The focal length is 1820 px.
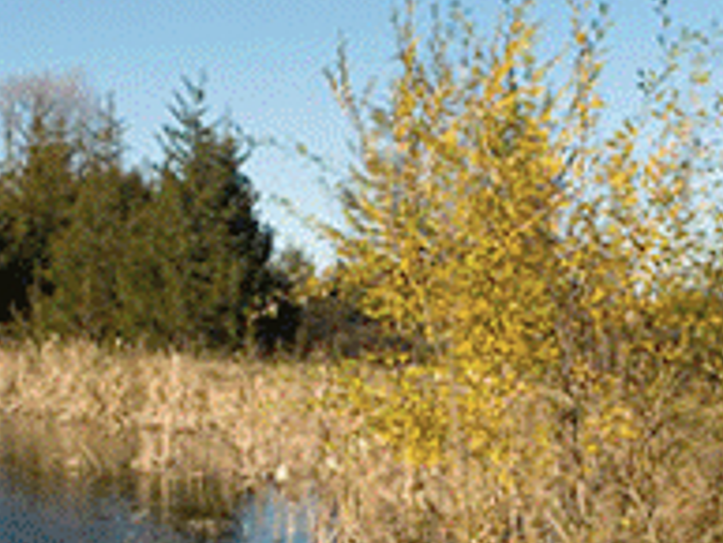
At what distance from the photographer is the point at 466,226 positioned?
8.62 m

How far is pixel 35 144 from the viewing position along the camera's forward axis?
39.9 m

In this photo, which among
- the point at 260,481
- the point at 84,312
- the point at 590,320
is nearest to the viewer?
the point at 590,320

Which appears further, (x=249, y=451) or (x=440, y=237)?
(x=249, y=451)

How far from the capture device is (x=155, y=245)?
29.5 meters

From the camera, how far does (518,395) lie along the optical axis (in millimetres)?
8453

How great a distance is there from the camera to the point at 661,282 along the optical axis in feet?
29.1

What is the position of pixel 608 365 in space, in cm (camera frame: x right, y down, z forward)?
(119, 45, 872)

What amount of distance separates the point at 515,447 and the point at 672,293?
3.71 ft

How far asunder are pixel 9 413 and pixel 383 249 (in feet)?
52.6

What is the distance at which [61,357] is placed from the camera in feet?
80.0

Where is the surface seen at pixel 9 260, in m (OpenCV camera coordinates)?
(-6.80, -0.20, 35.51)

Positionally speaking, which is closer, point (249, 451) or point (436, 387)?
point (436, 387)

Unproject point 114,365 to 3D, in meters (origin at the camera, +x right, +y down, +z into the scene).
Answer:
(-3.21, 1.22, 23.70)

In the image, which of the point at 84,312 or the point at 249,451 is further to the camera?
the point at 84,312

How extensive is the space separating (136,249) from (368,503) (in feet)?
69.8

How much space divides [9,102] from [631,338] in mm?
38535

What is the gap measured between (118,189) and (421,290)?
79.4 ft

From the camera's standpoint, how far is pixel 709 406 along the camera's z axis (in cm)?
914

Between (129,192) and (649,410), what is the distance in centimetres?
2506

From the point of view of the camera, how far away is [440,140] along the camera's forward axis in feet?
28.6

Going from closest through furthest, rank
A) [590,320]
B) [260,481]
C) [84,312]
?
[590,320], [260,481], [84,312]
